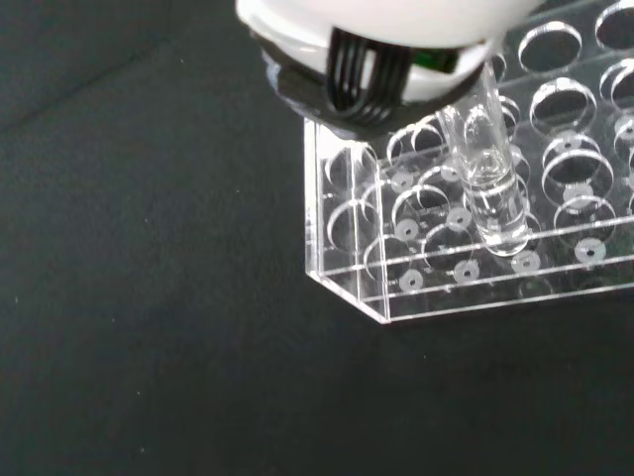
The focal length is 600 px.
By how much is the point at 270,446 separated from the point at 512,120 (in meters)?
0.179

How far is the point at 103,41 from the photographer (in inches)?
16.62

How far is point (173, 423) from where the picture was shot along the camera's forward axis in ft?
0.957

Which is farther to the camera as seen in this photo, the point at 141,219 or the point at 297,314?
the point at 141,219

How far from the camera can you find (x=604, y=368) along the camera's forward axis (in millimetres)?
221

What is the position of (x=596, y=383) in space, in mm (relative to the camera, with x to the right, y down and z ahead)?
(100, 52, 221)

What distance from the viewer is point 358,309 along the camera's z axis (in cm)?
27.1

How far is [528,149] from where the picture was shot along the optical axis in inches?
10.29

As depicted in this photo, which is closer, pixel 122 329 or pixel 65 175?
pixel 122 329

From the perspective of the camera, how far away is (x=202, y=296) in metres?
0.311

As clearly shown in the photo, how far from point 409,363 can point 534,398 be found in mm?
50

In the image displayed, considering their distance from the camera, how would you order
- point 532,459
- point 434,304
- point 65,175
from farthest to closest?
point 65,175, point 434,304, point 532,459

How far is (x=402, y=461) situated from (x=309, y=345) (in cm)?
6.5

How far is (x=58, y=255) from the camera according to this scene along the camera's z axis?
36.8 cm

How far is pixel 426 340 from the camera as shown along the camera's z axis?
0.253 meters

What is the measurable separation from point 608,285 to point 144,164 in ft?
0.851

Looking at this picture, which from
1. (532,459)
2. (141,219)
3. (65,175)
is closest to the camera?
(532,459)

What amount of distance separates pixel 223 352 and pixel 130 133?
0.163 meters

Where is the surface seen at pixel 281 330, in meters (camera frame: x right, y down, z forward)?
(-0.018, 0.043, 0.284)

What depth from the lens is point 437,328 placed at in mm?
252

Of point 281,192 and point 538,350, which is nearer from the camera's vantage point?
point 538,350

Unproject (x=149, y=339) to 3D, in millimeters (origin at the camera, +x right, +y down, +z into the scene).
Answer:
(-89, 52, 316)

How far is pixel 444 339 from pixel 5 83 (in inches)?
15.28
